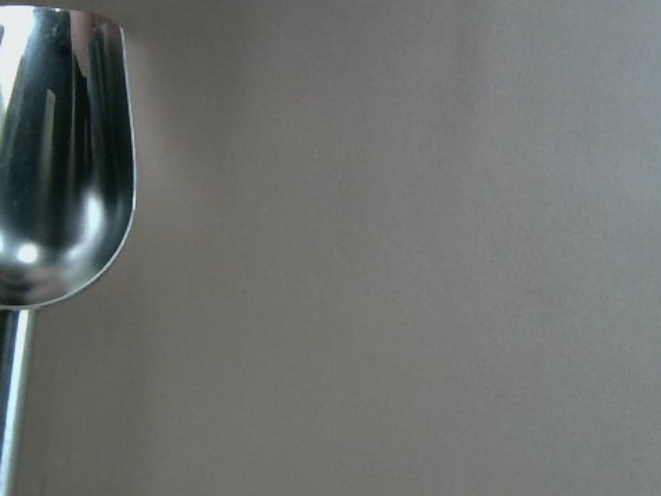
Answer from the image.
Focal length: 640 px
Q: Let me know whether the spot at (570, 383) is farther from the camera than 20 centimetres.
A: Yes.
Q: Let me know whether the spot at (314, 90) is farther from the camera than 14 centimetres.
A: Yes.
Q: Let me know whether the spot at (407, 388) is farther from the camera than 80 centimetres.
A: No.
Q: Let me know whether the spot at (606, 151) is farther from the camera than 87 centimetres.
A: No.
Q: Let me know whether the spot at (362, 162) is farther from the camera than 20 centimetres.
A: Yes.
Q: Let me know whether the spot at (112, 326) is farther from the camera than 48 centimetres.
A: No.
